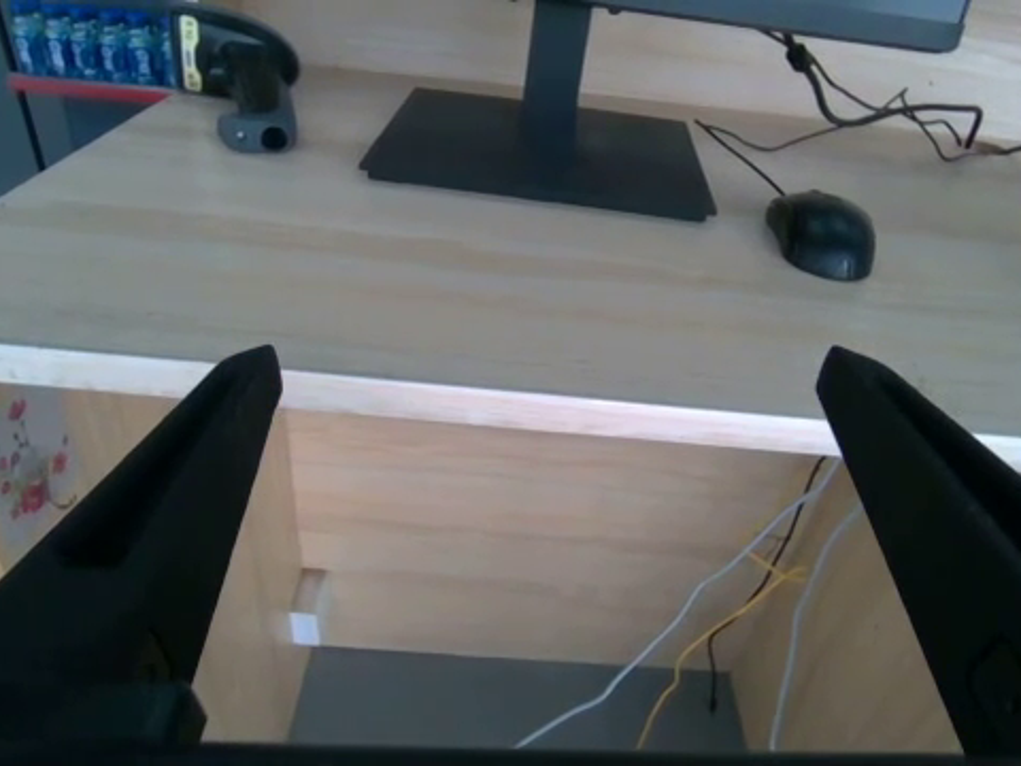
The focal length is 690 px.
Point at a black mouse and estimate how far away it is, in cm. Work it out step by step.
Pixel: (817, 222)
Opposite edges: (767, 216), (872, 251)
Apparent size = √((872 - 767)² + (251 - 216)²) = 111 px
True size ≈ 6.2 cm
Depth = focal length · true size / apparent size = 690 · 6.2 / 111 = 38.5 cm
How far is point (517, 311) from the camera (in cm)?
30.8
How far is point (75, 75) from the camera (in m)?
1.580
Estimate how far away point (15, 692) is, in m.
0.061
